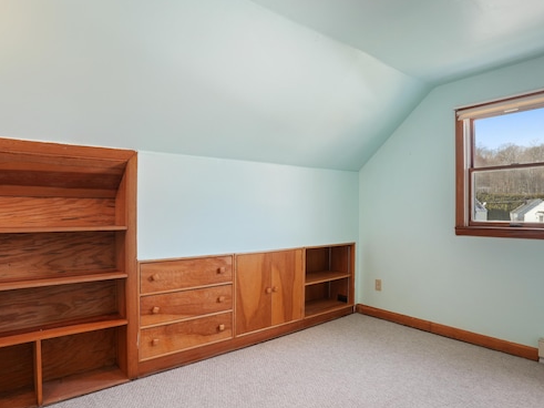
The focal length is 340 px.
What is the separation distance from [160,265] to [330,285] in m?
2.22

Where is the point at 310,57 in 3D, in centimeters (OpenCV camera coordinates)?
(26, -99, 232)

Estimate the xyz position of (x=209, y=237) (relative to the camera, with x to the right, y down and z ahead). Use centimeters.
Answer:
(-50, 27, 269)

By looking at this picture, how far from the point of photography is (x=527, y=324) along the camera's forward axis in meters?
2.74

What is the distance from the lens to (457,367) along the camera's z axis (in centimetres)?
253

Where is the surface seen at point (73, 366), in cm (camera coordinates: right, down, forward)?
(-136, 111, 228)

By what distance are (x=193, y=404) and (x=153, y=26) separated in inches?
83.0

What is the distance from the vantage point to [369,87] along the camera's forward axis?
2.83 m

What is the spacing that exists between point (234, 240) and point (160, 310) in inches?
31.4

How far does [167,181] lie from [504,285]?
283 cm

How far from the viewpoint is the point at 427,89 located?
326 centimetres

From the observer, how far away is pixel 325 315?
11.5 ft

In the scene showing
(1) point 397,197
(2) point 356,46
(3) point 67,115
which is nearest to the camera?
(3) point 67,115

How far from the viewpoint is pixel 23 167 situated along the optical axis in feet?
6.60

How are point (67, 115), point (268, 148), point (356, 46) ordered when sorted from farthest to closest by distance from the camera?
point (268, 148) → point (356, 46) → point (67, 115)

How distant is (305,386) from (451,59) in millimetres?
2612

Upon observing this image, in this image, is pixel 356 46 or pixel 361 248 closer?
pixel 356 46

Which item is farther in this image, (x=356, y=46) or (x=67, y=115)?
(x=356, y=46)

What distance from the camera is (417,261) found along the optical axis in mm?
3414

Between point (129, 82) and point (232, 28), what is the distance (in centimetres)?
66

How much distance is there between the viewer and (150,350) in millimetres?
2346

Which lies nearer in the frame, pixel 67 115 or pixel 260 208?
pixel 67 115

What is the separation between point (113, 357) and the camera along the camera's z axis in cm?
246
